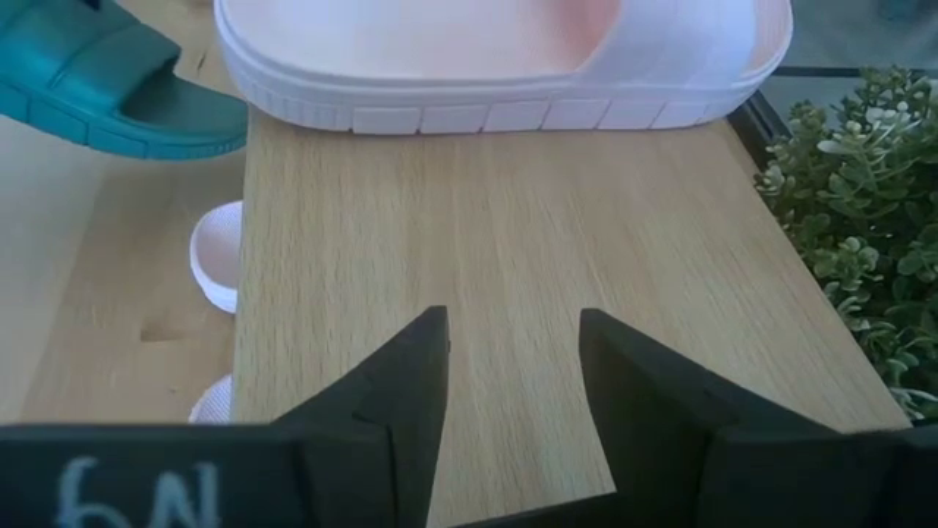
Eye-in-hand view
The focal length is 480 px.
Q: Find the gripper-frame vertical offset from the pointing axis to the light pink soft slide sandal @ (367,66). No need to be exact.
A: The TCP, moving up or down in gripper coordinates to center on the light pink soft slide sandal @ (367,66), needs to go 6 cm up.
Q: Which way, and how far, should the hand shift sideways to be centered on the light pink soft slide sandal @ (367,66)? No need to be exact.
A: My estimate is 5 cm to the left.
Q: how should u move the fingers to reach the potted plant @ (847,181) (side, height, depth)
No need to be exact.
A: 13 cm to the right, 2 cm up and 8 cm forward in the gripper frame.
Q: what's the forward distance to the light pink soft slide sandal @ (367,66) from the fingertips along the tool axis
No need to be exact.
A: About 8 cm along the axis.
